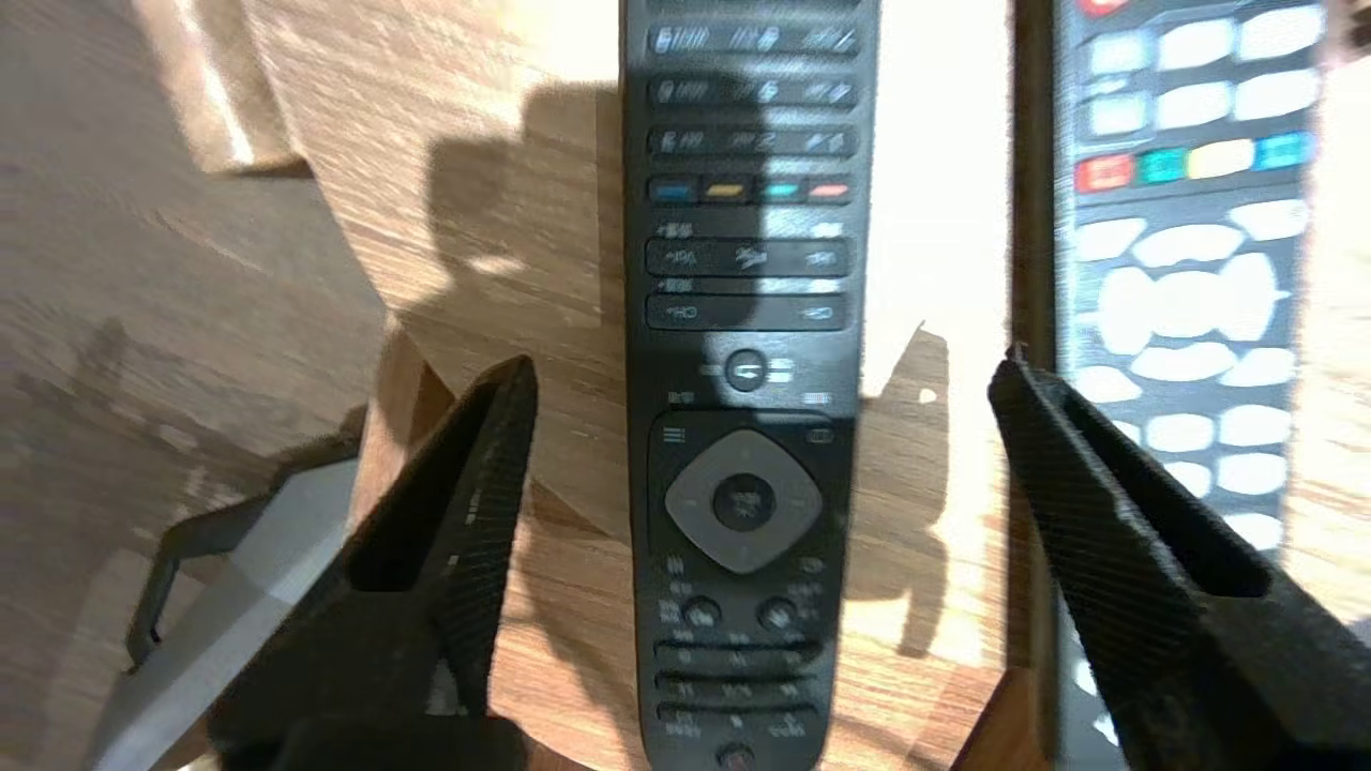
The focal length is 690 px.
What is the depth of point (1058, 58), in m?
0.135
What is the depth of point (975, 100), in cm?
14.8
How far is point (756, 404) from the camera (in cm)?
13.0
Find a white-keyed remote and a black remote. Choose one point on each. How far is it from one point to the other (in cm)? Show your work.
White-keyed remote: pixel (1179, 268), depth ≈ 14.1 cm
Black remote: pixel (744, 427), depth ≈ 13.0 cm
Gap across the image ≈ 9.7 cm
Depth gap = 14.1 − 13.0 = 1.1 cm
Distance = √(gap across the image² + depth gap²) = √(9.7² + 1.1²) = 9.8 cm
